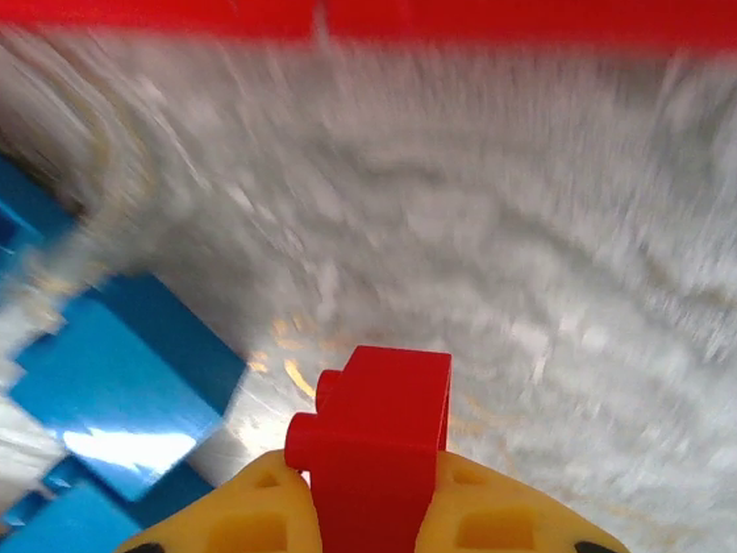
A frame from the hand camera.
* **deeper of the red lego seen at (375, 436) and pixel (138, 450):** Pixel (138, 450).
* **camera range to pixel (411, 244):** 140mm.
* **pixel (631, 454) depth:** 158mm.
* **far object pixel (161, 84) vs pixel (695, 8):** Pixel (161, 84).
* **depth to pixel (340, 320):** 143mm.
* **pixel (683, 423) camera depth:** 157mm.
